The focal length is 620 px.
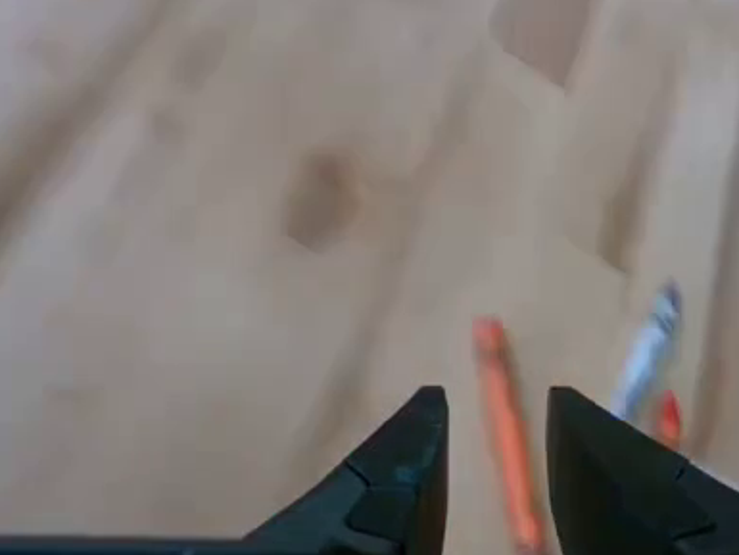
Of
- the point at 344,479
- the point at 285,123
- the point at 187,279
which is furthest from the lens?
the point at 285,123

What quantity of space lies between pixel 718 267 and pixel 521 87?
0.369 feet

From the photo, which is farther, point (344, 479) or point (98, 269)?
point (98, 269)

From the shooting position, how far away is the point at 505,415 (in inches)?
7.42

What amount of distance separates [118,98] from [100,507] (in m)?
0.111

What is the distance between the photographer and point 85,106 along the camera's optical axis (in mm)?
184

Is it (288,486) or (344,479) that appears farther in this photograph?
(288,486)

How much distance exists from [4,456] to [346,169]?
12.0cm

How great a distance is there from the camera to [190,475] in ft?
0.529

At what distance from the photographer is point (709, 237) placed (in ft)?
0.822

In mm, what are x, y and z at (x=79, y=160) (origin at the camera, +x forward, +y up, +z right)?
(178, 31, -77)

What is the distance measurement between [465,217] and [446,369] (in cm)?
5.4

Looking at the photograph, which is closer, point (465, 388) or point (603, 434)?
point (603, 434)

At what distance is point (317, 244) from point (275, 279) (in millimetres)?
17

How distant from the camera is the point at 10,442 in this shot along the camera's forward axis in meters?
0.152

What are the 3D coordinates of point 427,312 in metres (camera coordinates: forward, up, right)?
(0.197, -0.011, 0.019)

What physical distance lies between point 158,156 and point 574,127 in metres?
0.155

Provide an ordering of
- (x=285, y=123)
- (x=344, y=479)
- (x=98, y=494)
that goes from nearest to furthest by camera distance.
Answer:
(x=344, y=479), (x=98, y=494), (x=285, y=123)

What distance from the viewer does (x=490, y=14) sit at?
0.813 feet

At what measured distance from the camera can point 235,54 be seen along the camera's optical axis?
0.205 meters

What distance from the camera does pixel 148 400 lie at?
0.164 meters

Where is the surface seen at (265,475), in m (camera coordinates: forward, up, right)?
(0.167, -0.053, -0.027)

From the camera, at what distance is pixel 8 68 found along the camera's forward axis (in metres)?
0.181
